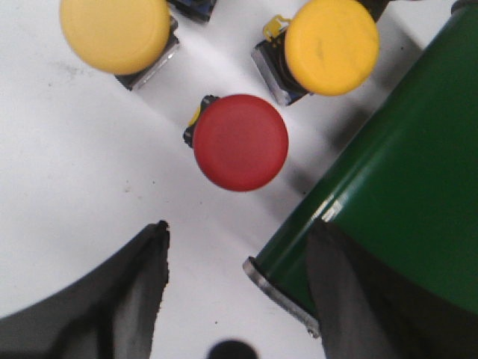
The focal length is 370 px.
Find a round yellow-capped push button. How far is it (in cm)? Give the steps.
Position in the image: (118, 37)
Edge pixels: (66, 37), (167, 37)
Size in pixels = 167 - 66 = 101 px
Physical size ≈ 3.5 cm
Depth = focal length × physical size / size in pixels = 370 × 3.5 / 101 = 12.8 cm
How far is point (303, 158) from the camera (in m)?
0.227
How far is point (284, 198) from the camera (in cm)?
22.8
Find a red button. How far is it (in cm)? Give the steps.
Position in the image: (240, 140)
Edge pixels: (240, 95), (240, 190)
Size in pixels = 190 - 95 = 95 px
Physical size ≈ 3.7 cm
Depth = focal length × physical size / size in pixels = 370 × 3.7 / 95 = 14.4 cm
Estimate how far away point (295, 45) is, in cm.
14.4
